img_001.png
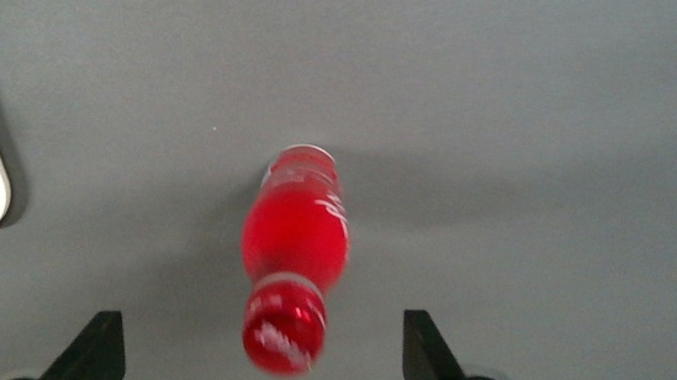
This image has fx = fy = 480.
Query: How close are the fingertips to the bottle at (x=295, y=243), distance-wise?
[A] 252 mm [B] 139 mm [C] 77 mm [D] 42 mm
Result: D
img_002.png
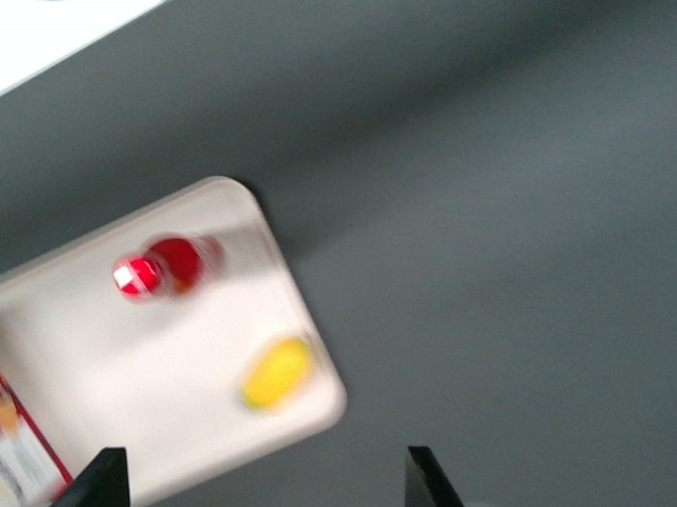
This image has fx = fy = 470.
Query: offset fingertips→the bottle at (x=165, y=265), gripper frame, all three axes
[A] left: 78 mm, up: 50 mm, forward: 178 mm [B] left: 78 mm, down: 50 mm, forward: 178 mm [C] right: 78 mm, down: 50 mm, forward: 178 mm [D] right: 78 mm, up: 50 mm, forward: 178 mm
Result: A
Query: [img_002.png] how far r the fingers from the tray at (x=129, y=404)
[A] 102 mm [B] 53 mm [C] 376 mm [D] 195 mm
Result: C
